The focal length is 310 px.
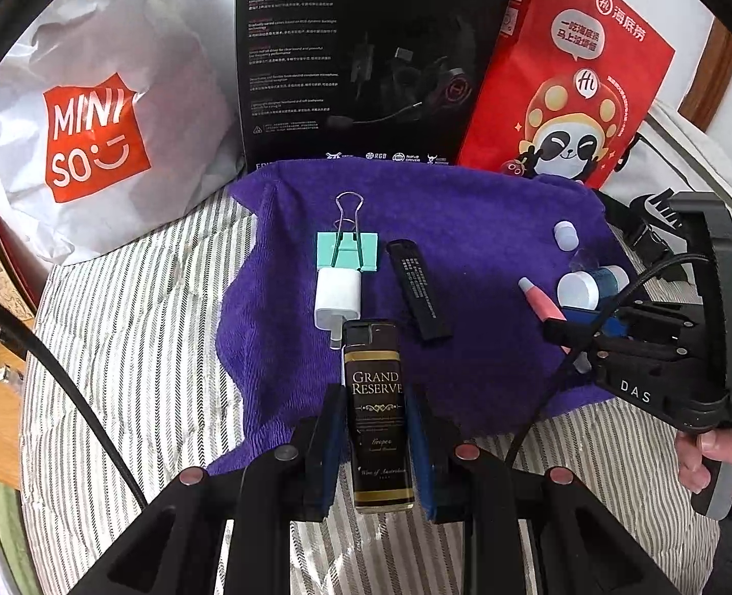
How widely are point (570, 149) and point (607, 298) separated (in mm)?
181

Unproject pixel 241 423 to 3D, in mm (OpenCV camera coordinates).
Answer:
(-72, 71, 160)

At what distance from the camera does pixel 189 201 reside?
0.232m

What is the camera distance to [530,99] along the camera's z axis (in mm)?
219

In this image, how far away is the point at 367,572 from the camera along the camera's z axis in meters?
0.120

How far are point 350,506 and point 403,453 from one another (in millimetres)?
69

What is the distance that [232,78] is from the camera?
0.186m

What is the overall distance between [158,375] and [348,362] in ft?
0.451

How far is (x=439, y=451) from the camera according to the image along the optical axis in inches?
3.05

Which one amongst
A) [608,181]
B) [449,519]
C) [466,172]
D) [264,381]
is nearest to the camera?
[449,519]

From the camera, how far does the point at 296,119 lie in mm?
228

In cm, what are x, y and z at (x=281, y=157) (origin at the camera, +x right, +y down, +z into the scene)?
(-7.6, -12.6, 25.6)

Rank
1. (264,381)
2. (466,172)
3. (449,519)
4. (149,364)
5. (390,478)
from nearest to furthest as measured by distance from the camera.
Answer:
(449,519)
(390,478)
(264,381)
(149,364)
(466,172)

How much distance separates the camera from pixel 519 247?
0.831 feet

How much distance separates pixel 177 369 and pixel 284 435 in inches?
3.90

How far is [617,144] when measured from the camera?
10.24 inches

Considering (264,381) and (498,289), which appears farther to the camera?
(498,289)

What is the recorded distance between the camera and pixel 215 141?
21.9 cm

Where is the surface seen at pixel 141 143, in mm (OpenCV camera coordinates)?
(-140, -98, 141)

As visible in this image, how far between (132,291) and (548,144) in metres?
0.406

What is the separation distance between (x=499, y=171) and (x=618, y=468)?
297mm

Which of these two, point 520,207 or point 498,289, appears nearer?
point 498,289
